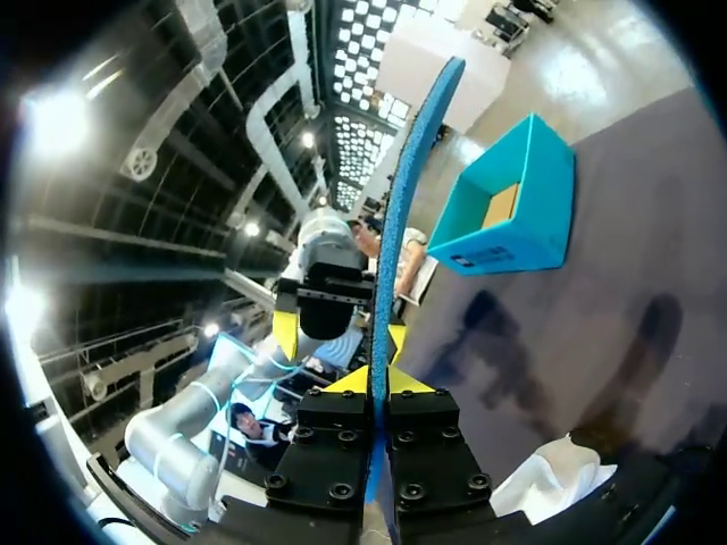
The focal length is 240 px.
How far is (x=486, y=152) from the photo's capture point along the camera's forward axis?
0.522 m

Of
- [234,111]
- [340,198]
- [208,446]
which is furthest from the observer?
[340,198]

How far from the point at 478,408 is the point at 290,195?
788.2cm

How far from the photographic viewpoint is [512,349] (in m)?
0.361

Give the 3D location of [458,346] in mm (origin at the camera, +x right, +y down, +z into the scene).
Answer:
(187, 160, 530)

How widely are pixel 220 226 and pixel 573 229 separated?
6576mm

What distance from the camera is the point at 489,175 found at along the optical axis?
606mm

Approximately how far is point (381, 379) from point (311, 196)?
8.833 metres

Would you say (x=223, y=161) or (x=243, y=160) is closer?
(x=223, y=161)

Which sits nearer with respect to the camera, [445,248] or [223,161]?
[445,248]

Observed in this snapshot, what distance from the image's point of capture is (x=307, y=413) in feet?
0.239

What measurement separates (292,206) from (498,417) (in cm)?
829.2

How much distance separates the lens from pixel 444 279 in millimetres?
794

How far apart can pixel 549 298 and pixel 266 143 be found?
6638 millimetres

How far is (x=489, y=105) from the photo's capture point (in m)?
3.903

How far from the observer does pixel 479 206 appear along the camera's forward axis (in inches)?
27.14

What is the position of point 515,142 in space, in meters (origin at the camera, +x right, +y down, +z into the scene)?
(0.322, -0.325, 0.433)

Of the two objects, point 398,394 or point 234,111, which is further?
point 234,111

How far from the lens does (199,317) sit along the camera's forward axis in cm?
530.3

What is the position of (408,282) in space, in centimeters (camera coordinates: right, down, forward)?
(20.0, 2.0, 165.2)

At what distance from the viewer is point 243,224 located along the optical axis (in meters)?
5.811

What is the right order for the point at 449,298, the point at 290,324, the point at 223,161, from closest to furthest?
1. the point at 290,324
2. the point at 449,298
3. the point at 223,161

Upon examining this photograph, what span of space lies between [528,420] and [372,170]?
26.789 ft
